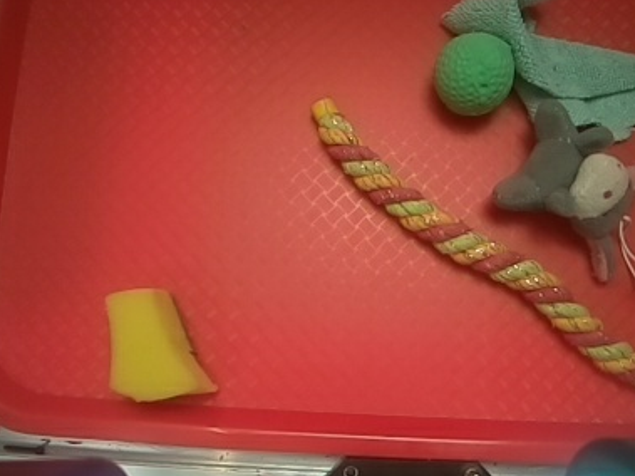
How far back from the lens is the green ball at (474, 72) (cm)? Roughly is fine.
26 centimeters.
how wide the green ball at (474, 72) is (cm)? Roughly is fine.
4 centimeters.
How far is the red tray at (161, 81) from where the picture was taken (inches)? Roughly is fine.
12 inches.
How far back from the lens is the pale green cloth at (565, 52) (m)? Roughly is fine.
0.29 meters.
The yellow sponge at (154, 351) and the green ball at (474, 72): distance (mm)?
201 millimeters.
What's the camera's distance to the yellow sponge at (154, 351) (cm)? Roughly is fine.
26 centimeters.
